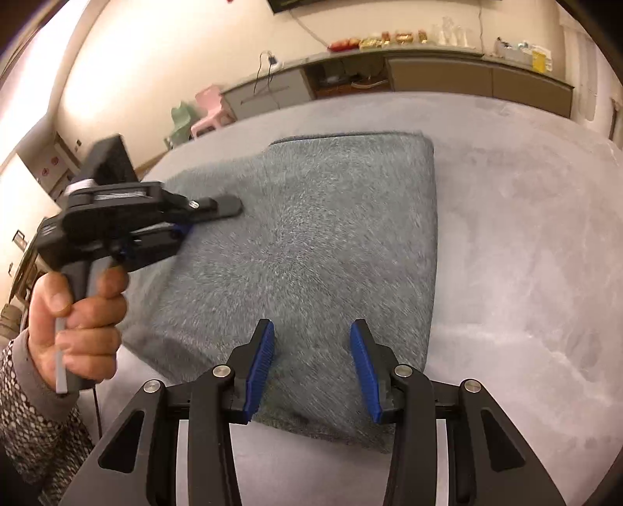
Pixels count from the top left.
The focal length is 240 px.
**If you stretched a string from the long low cabinet at (x=440, y=78) straight to the point at (x=256, y=290), how long would it be (mm)? Answer in JSON.**
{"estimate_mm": 1298}

**In terms of distance to the camera, which is greater: the point at (x=343, y=81) or the long low cabinet at (x=440, y=78)? Answer in JSON.**
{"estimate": "point at (x=343, y=81)"}

**What's the 3D distance the point at (x=264, y=287) to the point at (x=426, y=313) (mm)? Answer in JSON.**
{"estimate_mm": 105}

**Depth reading at the point at (x=425, y=382) (mm)? Answer in JSON.**
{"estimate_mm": 70}

**Straight-line distance, the point at (x=425, y=382) to the point at (x=343, y=81) (mm)? Answer in JSON.**
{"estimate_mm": 1630}

**What is the Euclidean distance between the point at (x=381, y=339) and the point at (x=141, y=169) (mm)? Answer in JSON.**
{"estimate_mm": 3707}

**Estimate the distance between the camera and the point at (x=141, y=169). I need it in mm. Answer in JSON.**
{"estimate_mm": 2564}

**What's the distance from my viewpoint to the point at (x=426, y=313) (mm)? Answer in JSON.**
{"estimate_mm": 125}

